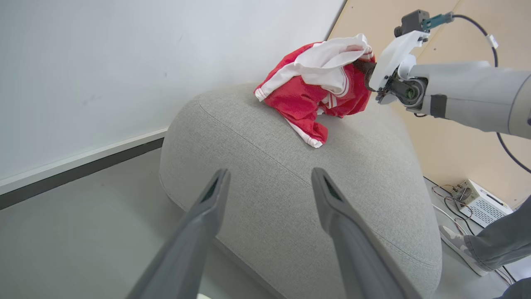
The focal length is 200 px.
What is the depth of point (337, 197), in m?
0.086
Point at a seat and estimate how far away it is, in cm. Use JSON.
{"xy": [290, 199], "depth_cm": 31.3}
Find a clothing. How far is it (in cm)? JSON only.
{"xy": [315, 83], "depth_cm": 35.8}
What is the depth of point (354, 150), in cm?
39.3
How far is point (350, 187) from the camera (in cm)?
32.1
